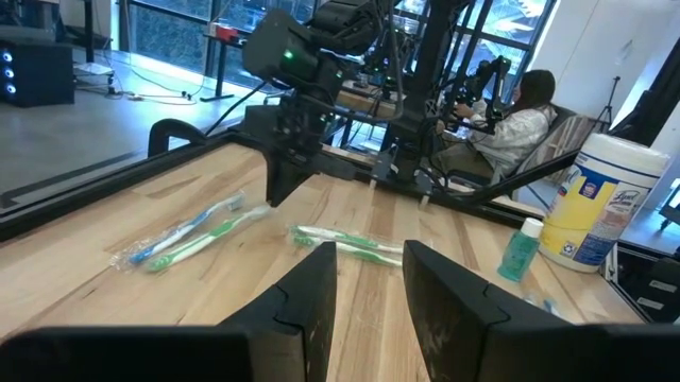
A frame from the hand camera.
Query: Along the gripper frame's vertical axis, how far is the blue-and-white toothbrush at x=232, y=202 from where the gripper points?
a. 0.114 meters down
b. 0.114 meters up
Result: a.
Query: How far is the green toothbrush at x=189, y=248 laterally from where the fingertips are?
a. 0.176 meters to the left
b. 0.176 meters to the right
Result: a.
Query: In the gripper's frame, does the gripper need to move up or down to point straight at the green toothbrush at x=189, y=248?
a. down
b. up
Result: a.
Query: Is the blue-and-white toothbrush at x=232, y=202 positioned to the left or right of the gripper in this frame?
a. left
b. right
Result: a.
